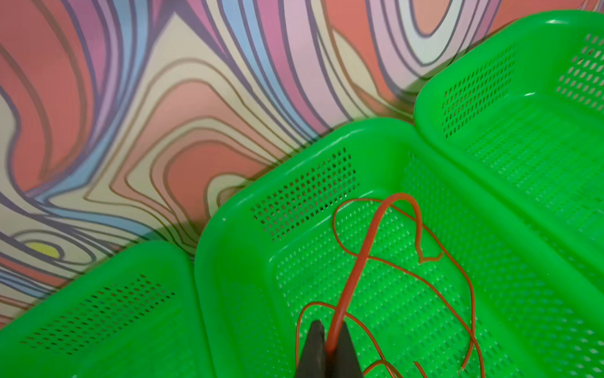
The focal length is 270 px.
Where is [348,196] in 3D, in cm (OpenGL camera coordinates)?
(6.3, -1.0, -35.4)

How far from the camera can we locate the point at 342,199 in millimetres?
353

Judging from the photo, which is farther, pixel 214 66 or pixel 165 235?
pixel 165 235

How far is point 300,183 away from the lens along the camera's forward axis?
312 mm

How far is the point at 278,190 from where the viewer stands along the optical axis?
0.307m

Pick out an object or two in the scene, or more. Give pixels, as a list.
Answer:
- thin red-brown wire [358, 266]

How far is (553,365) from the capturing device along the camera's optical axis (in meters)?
0.208

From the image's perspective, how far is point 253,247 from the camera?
0.326 meters

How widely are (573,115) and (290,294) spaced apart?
424 mm

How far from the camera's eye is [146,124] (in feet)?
0.841

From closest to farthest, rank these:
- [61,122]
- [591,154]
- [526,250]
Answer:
1. [526,250]
2. [61,122]
3. [591,154]

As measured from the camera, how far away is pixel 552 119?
326 mm

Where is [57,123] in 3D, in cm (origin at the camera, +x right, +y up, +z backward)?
(-19.4, 4.9, -23.2)

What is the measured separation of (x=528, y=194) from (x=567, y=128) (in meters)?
0.113

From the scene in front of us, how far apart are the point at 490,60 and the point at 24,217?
1.701 ft

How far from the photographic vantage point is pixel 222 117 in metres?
0.276

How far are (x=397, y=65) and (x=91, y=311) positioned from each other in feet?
1.439

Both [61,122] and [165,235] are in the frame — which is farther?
[165,235]
